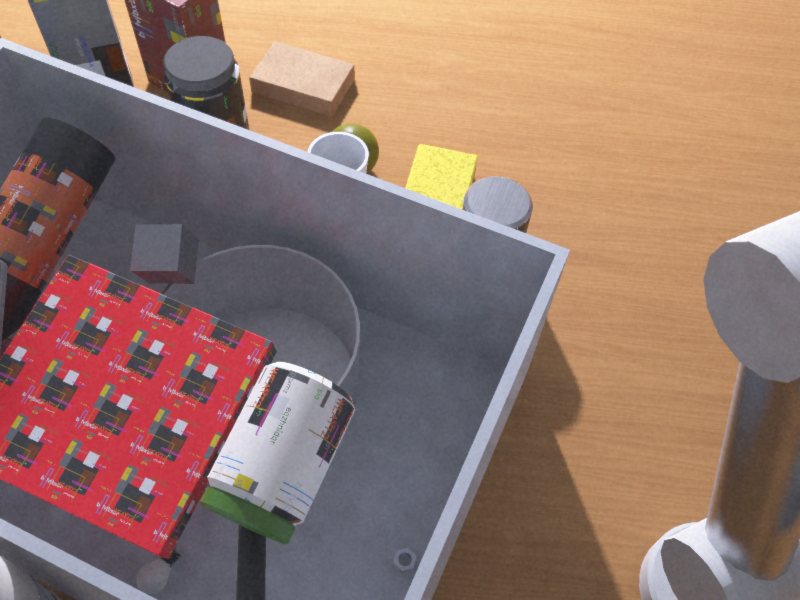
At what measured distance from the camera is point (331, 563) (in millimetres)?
762

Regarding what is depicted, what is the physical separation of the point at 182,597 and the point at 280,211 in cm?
37.8

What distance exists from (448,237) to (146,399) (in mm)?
299

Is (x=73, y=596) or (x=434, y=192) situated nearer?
(x=73, y=596)

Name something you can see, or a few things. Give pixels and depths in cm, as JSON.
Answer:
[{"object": "bulb", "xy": [156, 574], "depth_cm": 72.7}]

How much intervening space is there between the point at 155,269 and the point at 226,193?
13.7cm

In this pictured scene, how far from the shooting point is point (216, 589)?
2.447 feet

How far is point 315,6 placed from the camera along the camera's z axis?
1198 millimetres

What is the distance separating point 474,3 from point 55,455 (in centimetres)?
88.0

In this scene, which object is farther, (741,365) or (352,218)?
(352,218)

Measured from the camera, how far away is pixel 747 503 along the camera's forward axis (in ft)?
1.906

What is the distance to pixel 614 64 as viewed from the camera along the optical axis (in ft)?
3.776

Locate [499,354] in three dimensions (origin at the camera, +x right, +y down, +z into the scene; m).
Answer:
(0.105, 0.058, 0.863)

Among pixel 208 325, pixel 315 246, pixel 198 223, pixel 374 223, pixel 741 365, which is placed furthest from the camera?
pixel 198 223

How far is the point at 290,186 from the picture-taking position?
78.6 cm

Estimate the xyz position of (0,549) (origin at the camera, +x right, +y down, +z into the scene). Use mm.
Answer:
(-320, 200, 653)

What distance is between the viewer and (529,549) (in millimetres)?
778

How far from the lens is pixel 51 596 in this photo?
24.71 inches
